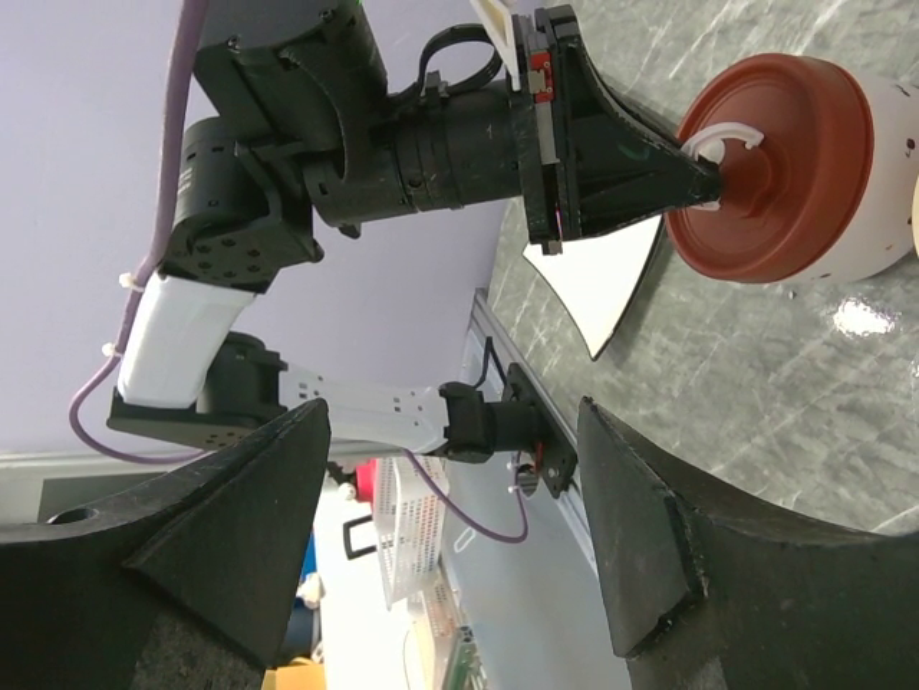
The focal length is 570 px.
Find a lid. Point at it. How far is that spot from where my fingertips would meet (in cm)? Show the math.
Where the fingertips would meet: at (449, 411), depth ~ 14.9 cm
Lid: at (793, 187), depth ~ 26.2 cm
Ahead = object depth - fingertip depth = 26.2 - 14.9 = 11.3 cm
Right of the fingertips ~ 15.7 cm
Down from the fingertips ~ -9.1 cm
Total distance = sqrt(ahead**2 + right**2 + down**2) = sqrt(11.3**2 + 15.7**2 + (-9.1)**2) = 21.4 cm
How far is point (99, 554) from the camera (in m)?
0.059
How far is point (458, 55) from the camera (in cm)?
73.4
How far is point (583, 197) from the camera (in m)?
0.288
